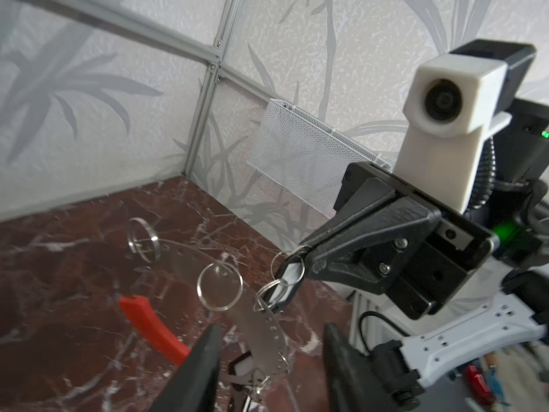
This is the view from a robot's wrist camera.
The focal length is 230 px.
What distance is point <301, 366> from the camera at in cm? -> 48.1
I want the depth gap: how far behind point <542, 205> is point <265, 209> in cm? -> 61.1
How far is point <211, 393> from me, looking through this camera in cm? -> 8.2
